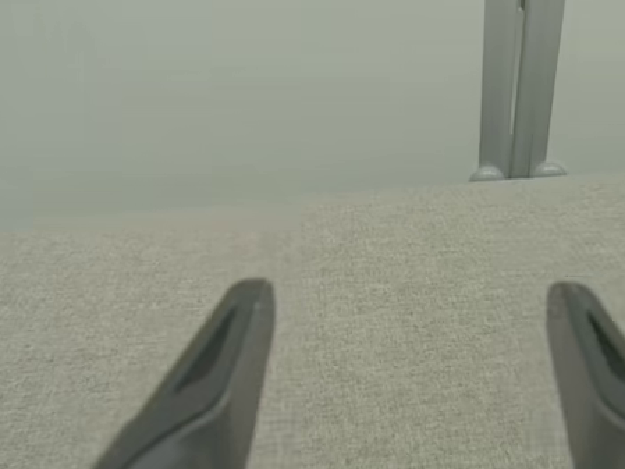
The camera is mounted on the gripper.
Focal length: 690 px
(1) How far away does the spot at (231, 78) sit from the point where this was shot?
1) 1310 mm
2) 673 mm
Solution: 2) 673 mm
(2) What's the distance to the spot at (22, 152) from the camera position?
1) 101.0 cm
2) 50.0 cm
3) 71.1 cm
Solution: 3) 71.1 cm
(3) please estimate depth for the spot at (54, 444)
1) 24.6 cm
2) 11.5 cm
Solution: 1) 24.6 cm
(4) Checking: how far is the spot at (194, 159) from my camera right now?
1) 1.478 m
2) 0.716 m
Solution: 2) 0.716 m
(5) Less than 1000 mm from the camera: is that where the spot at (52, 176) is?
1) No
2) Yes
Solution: 2) Yes
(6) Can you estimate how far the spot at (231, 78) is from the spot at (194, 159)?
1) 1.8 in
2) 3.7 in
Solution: 2) 3.7 in
